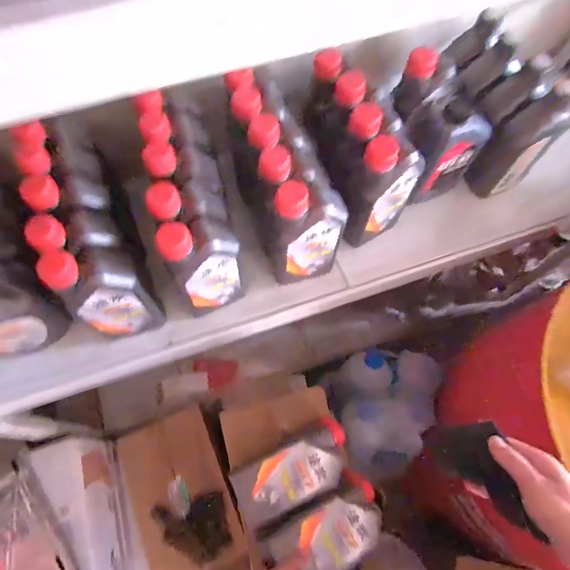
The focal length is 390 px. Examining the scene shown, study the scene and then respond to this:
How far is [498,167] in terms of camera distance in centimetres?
81.2

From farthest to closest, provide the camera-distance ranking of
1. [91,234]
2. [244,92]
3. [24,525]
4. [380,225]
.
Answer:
1. [24,525]
2. [380,225]
3. [244,92]
4. [91,234]

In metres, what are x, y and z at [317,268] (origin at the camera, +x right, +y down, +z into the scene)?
(0.057, -0.029, 0.712)

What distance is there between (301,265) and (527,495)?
41.4 centimetres

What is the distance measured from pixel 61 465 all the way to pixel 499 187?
109.9cm

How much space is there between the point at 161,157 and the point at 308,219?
9.35 inches

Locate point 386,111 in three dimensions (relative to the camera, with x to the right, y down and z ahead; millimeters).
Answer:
(166, -286, 667)

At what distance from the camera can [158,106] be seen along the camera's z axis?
0.595 metres

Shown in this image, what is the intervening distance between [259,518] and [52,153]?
0.670 metres

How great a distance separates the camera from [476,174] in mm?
841

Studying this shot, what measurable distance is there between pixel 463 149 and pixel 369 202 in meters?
0.190

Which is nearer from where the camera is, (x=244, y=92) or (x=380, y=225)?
(x=244, y=92)

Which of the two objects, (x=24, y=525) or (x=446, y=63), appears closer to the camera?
(x=446, y=63)

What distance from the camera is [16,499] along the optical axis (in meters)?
0.817

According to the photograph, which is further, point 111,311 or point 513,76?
point 513,76

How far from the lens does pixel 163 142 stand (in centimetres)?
58.6

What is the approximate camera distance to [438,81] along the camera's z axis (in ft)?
2.247

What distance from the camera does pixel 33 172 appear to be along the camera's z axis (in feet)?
1.860

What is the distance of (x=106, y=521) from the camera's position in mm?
882

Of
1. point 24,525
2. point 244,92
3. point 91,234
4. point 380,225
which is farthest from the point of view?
point 24,525

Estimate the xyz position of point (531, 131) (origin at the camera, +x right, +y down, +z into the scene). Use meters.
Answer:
(0.449, -0.280, 0.751)

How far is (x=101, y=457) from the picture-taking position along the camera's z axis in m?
0.949

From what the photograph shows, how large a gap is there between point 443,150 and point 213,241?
1.473ft
